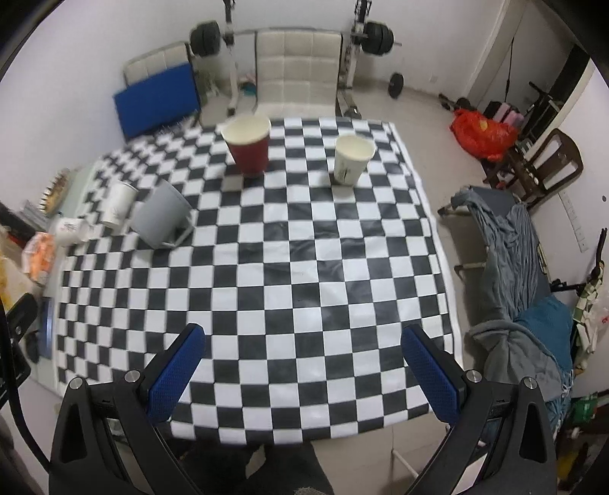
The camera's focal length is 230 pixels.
How far is the spot at x=441, y=149 from where the picture was taken? (in cm) 165 centimeters.
Give the 3D distance separating the spot at x=501, y=223 and the spot at x=362, y=98. (in cm) 167 centimeters.
depth from camera for the spot at x=362, y=98
(in cm) 183 centimeters.
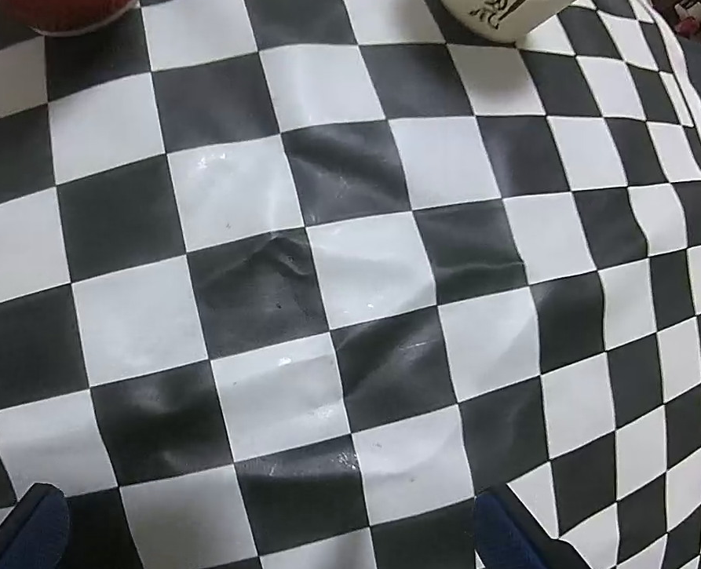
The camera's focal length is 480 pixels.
How far is the spot at x=84, y=74 from where the picture was taken? (in cm) 17 centimeters.
Give the 3D distance separating the spot at x=296, y=410 and the spot at x=410, y=74. (in cm) 15 centimeters.
depth from camera for the spot at x=386, y=165
(in cm) 19 centimeters.
